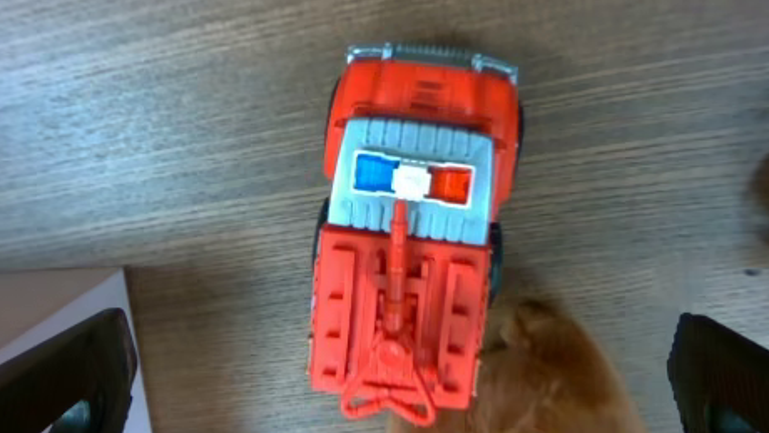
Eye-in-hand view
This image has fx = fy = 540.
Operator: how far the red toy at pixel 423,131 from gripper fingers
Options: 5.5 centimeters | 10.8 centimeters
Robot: 5.5 centimeters
